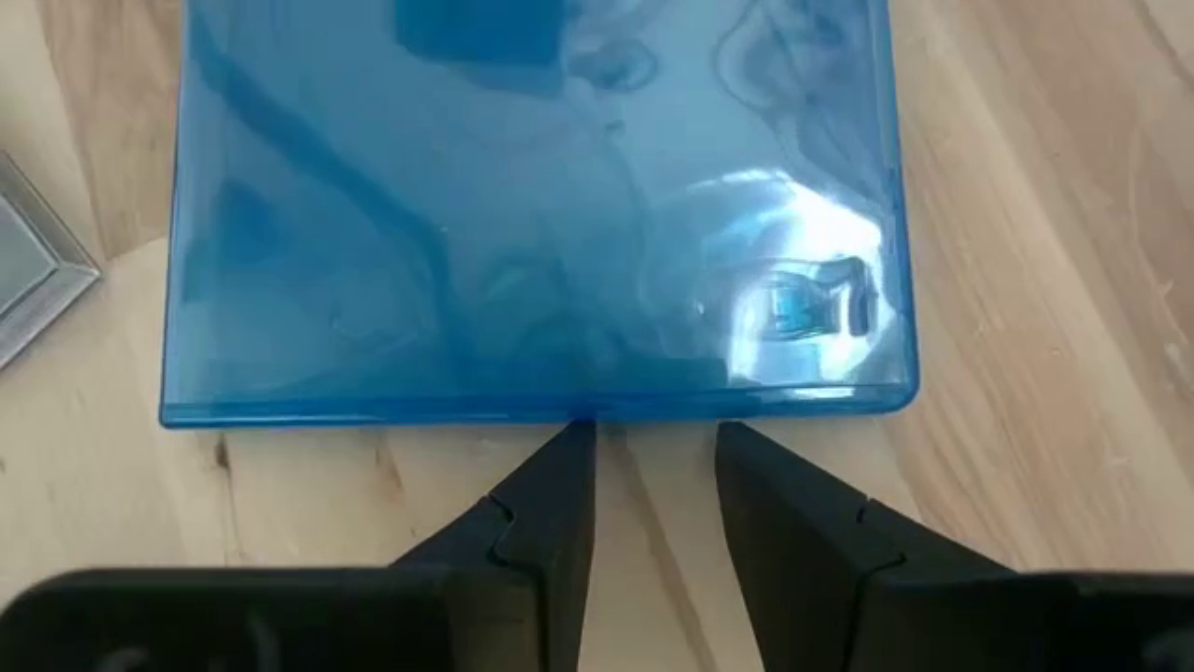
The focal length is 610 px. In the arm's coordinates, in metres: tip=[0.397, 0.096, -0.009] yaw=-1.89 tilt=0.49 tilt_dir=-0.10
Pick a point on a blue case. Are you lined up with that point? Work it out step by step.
Blue case: pixel (541, 204)
Going straight down, the gripper lands at: (657, 440)
Error right in the image ≈ -0.021 m
Error up in the image ≈ 0.044 m
Image right, in the arm's axes = (cos(yaw), sin(yaw)) = (cos(-1.89), sin(-1.89)) = (-0.314, -0.949)
Image up, in the arm's axes = (-sin(yaw), cos(yaw)) = (0.949, -0.314)
Move = error right × image right + error up × image up = -0.021 × (-0.314, -0.949) + 0.044 × (0.949, -0.314) = (0.048, 0.006) m
New position = tip + move = (0.397, 0.096) + (0.048, 0.006) = (0.445, 0.102) m
Length of the move = √(0.048² + 0.006²) = 0.048 m
Lined up (within 0.02 m)? 0.048 ≥ 0.02, so no
